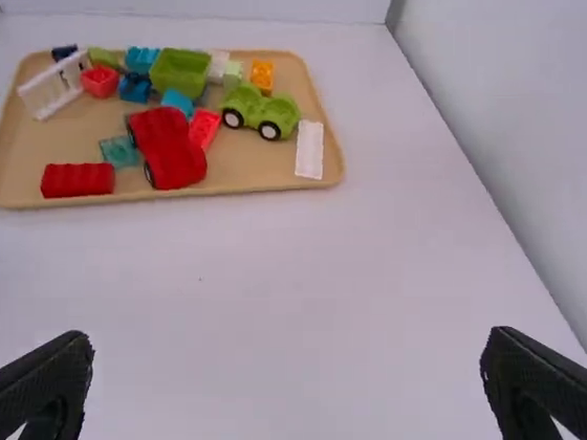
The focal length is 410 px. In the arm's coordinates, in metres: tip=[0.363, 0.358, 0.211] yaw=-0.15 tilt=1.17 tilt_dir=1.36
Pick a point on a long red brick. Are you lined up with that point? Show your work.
Long red brick: pixel (78, 180)
Going straight down, the gripper lands: below the picture
Gap right in the picture ≈ -0.178 m
Gap up in the picture ≈ 0.242 m
Picture right, in the arm's axes = (cos(yaw), sin(yaw)) = (cos(-0.15), sin(-0.15)) = (0.989, -0.149)
Picture up, in the arm's axes = (-sin(yaw), cos(yaw)) = (0.149, 0.989)
Move = gap right * picture right + gap up * picture up = -0.178 * (0.989, -0.149) + 0.242 * (0.149, 0.989) = (-0.140, 0.266) m
Goal = tip + move = (0.363, 0.358) + (-0.140, 0.266) = (0.223, 0.624) m
Length of the move = sqrt((-0.140)^2 + 0.266^2) = 0.301 m
Lined up (within 0.02 m)? 0.301 >= 0.02, so no
